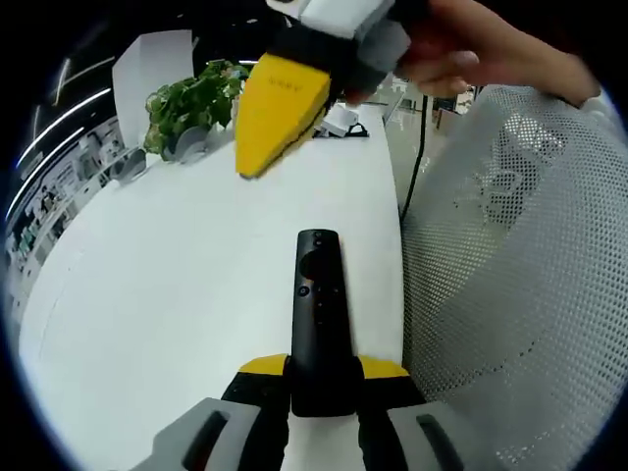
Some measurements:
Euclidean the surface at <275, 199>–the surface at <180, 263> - 14 cm
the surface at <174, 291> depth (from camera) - 15 cm
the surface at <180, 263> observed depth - 18 cm
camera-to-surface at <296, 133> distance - 6 cm
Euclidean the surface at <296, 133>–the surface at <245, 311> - 13 cm
